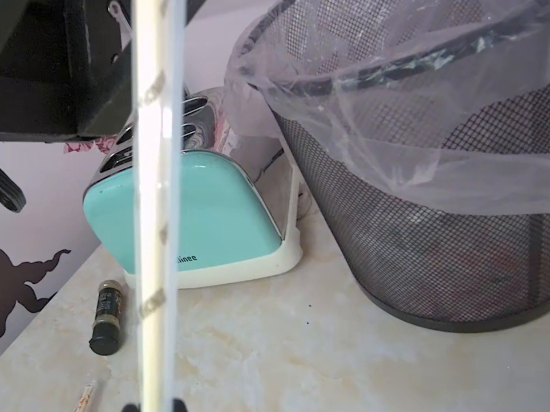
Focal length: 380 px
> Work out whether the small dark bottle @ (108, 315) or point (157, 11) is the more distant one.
The small dark bottle @ (108, 315).
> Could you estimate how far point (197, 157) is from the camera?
Around 413 mm.
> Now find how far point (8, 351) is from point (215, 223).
Around 474 mm.
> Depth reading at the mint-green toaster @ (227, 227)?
Around 462 mm.
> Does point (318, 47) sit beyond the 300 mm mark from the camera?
Yes.
